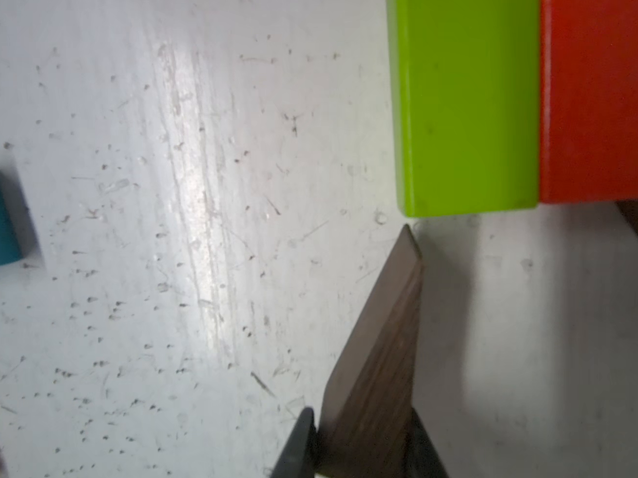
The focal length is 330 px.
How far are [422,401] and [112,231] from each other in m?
0.117

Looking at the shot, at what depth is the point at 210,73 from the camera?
10.5 centimetres

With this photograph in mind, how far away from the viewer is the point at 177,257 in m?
0.115

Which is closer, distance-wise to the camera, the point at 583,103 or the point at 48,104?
the point at 583,103

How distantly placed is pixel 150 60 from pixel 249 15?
33 millimetres

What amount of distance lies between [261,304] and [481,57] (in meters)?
0.091

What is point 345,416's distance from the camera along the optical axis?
76 mm

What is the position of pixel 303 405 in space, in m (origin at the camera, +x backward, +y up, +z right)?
(-0.116, -0.054, -0.005)

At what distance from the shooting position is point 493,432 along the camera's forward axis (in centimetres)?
10.7

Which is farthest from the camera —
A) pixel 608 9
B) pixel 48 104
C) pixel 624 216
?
pixel 48 104

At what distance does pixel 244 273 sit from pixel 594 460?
0.134 m

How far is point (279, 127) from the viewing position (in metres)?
0.104

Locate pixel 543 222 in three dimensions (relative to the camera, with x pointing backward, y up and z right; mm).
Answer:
(-94, 5, 70)

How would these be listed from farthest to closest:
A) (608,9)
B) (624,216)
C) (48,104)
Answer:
(48,104) → (624,216) → (608,9)

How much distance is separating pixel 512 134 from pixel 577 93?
0.015 meters

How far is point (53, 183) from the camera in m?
0.118

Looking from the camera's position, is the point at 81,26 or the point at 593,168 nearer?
the point at 593,168

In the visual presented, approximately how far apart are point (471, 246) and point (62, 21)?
14.1cm

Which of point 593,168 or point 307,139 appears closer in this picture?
point 593,168

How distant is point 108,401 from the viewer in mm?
128

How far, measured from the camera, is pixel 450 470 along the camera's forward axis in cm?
11.1

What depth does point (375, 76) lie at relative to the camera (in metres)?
0.097

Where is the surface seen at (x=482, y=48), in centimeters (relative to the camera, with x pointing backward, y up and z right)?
(-6.5, 3.7, 3.4)
